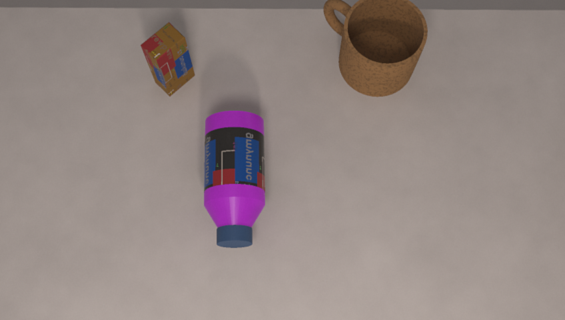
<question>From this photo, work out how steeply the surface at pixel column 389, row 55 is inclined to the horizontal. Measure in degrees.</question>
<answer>Approximately 0 degrees</answer>
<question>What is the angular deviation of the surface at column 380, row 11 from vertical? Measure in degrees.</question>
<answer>Approximately 0 degrees</answer>
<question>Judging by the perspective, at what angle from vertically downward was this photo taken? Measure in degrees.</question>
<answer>Approximately 19 degrees</answer>
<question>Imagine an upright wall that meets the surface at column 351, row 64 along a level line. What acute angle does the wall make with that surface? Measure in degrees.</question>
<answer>Approximately 0 degrees</answer>
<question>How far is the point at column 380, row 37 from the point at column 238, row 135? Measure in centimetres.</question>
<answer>Approximately 18.6 cm</answer>
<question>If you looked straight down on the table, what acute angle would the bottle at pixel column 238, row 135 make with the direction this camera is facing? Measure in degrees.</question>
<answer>Approximately 2 degrees</answer>
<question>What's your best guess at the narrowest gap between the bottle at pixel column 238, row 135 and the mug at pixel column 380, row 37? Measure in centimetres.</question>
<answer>Approximately 9.2 cm</answer>
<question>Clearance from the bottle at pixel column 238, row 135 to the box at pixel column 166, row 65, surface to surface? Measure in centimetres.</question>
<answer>Approximately 5.2 cm</answer>
